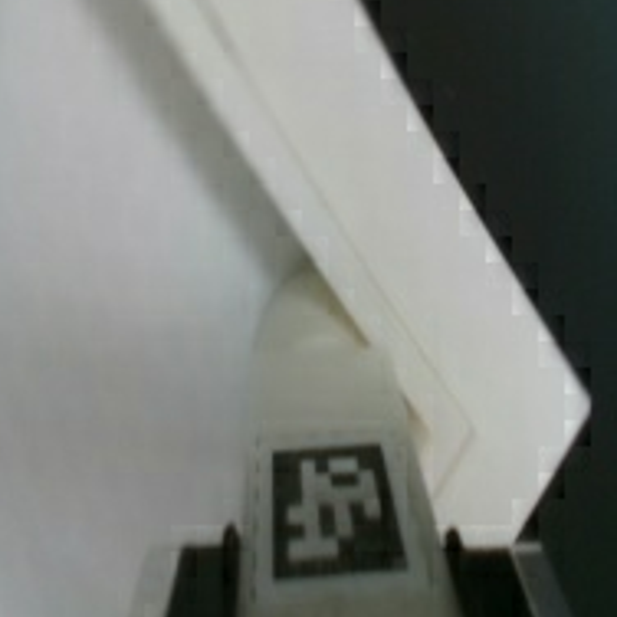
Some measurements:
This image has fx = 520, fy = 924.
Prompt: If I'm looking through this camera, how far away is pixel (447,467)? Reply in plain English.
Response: Measured from the camera, pixel (447,467) is 0.123 meters away.

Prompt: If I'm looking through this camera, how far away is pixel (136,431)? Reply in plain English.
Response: Measured from the camera, pixel (136,431) is 0.145 meters away.

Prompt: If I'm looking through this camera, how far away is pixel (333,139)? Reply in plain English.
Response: Measured from the camera, pixel (333,139) is 0.107 meters away.

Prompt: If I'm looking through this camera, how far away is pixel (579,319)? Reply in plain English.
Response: Measured from the camera, pixel (579,319) is 0.149 meters away.

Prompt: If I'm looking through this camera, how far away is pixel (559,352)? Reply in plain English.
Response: Measured from the camera, pixel (559,352) is 0.120 meters away.

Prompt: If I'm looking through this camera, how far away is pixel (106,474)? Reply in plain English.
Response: Measured from the camera, pixel (106,474) is 0.147 meters away.

